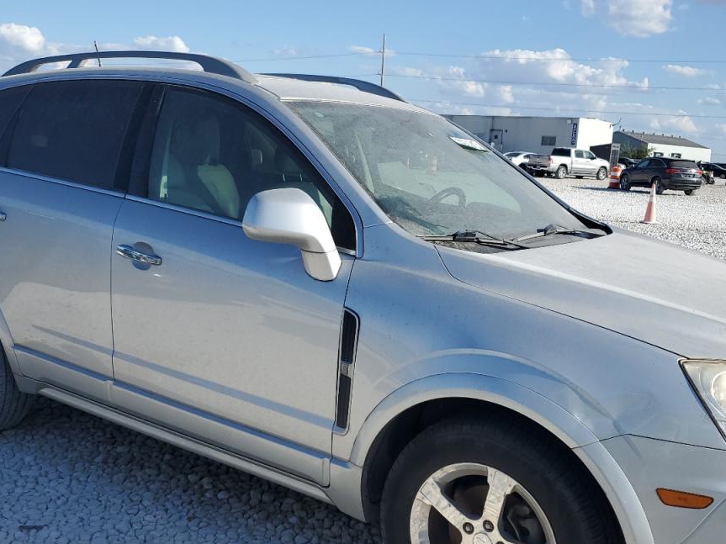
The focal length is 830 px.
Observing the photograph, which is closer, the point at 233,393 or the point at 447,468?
the point at 447,468

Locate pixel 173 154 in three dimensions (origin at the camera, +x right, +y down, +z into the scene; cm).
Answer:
(-77, -48, 343)

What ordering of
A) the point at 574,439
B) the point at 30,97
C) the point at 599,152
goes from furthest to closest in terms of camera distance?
the point at 599,152
the point at 30,97
the point at 574,439

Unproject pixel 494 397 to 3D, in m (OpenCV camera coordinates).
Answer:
(0.39, 0.37, 2.42)

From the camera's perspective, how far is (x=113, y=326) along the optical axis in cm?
339

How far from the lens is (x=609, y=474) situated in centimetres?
225

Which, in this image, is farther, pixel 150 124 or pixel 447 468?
pixel 150 124

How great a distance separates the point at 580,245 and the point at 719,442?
3.76ft

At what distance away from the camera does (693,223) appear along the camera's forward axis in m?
18.8

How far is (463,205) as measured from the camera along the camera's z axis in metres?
3.28

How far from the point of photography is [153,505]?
11.7 feet

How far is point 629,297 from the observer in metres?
2.51

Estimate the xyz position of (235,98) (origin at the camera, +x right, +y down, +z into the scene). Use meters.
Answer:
(-0.50, -0.68, 3.30)

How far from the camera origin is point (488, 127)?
6974 cm

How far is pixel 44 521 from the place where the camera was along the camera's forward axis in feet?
11.2

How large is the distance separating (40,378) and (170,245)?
1099 mm

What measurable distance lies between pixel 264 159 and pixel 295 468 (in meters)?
1.16

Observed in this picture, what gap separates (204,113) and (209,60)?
0.29m

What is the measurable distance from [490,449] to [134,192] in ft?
6.12

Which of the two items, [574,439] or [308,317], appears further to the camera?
[308,317]

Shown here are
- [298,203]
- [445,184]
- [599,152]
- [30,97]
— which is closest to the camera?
[298,203]

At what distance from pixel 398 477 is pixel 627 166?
123ft

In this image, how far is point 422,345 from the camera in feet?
8.52
